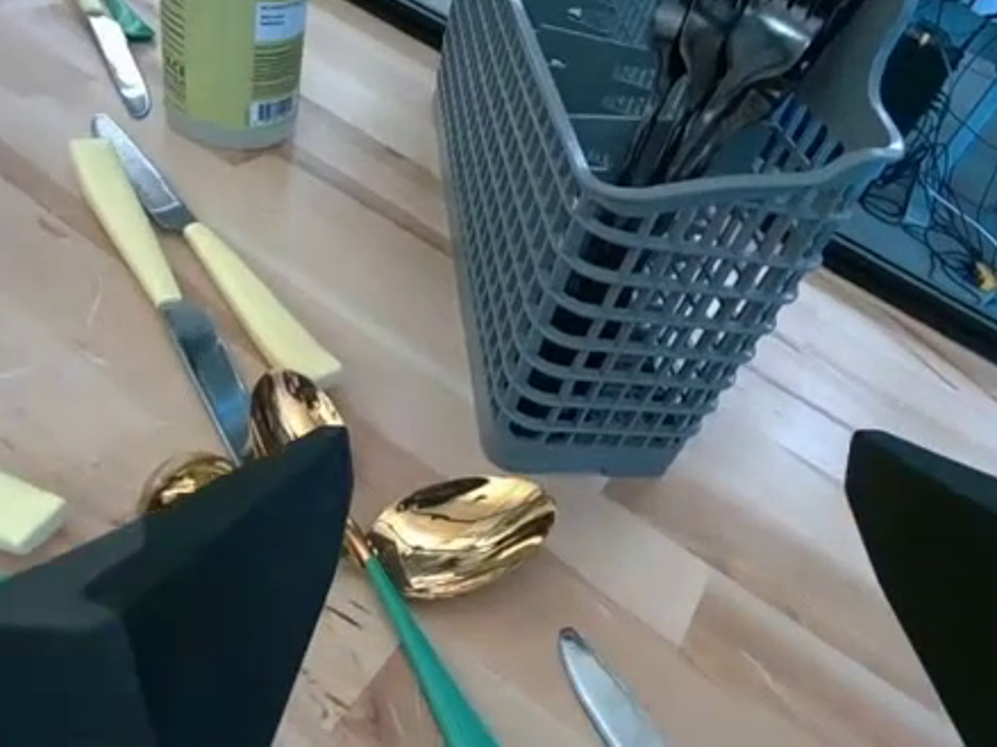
Aligning the claw with the cream-handled knife near (x=7, y=516) in the tool frame takes 163 mm left and 69 mm down.
Projected onto the approach axis, the distance from the fingertips to the cream-handled knife near (x=7, y=516) comes to 84 mm.
